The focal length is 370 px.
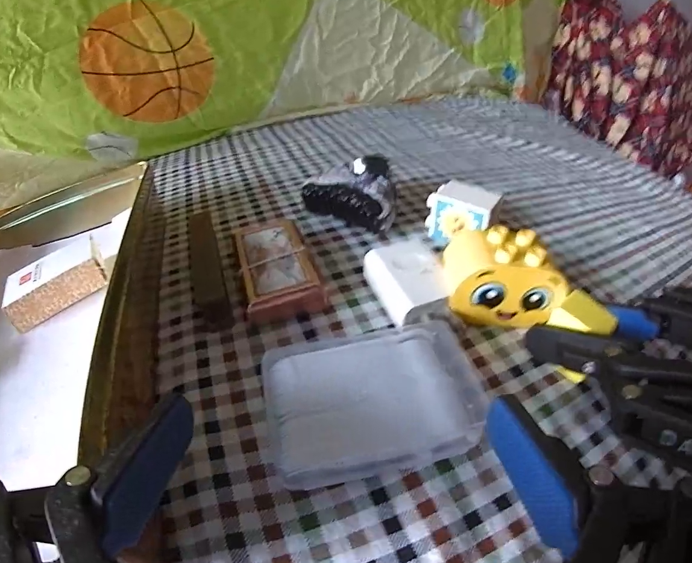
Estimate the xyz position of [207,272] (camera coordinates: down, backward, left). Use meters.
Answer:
(-0.005, -0.186, 0.073)

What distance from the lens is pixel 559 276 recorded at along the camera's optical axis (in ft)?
0.505

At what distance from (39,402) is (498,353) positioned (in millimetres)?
238

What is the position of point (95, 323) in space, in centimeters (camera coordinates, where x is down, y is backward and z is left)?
(2.4, -18.1, 14.8)

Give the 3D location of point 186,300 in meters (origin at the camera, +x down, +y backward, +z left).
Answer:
(0.011, -0.203, 0.094)

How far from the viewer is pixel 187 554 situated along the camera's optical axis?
0.096 meters

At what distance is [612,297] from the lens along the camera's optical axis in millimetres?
188

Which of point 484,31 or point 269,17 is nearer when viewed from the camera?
point 269,17

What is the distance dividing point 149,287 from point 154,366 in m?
0.051

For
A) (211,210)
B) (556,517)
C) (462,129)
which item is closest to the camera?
(556,517)

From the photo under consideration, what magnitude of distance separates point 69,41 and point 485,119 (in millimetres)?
536

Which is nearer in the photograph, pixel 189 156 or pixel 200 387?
pixel 200 387

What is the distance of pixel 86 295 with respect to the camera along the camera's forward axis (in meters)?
0.198

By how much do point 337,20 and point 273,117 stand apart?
159 millimetres

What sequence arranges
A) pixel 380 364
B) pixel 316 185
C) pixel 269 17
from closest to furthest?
1. pixel 380 364
2. pixel 316 185
3. pixel 269 17

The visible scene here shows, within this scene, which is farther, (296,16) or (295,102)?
(295,102)

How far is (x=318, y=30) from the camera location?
0.388 metres

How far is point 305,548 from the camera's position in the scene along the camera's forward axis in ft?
0.335

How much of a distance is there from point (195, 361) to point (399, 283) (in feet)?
0.350

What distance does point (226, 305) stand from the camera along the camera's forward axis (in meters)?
0.175

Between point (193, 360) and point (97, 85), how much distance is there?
34.8 centimetres

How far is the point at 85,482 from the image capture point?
0.192ft

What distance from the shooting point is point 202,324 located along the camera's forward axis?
18.7 cm
